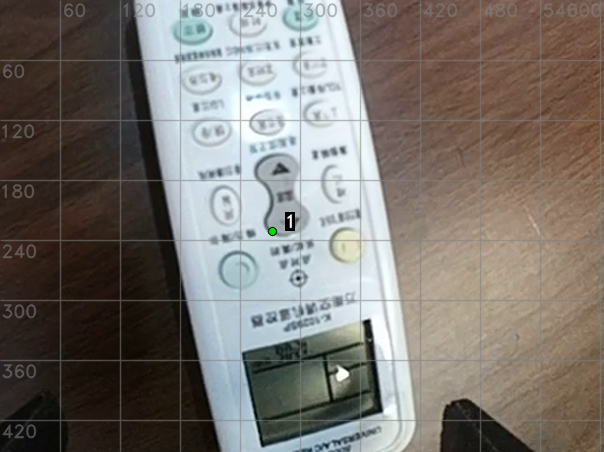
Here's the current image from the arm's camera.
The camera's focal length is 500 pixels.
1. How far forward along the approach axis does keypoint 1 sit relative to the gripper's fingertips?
29mm
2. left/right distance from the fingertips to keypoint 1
Right 4mm
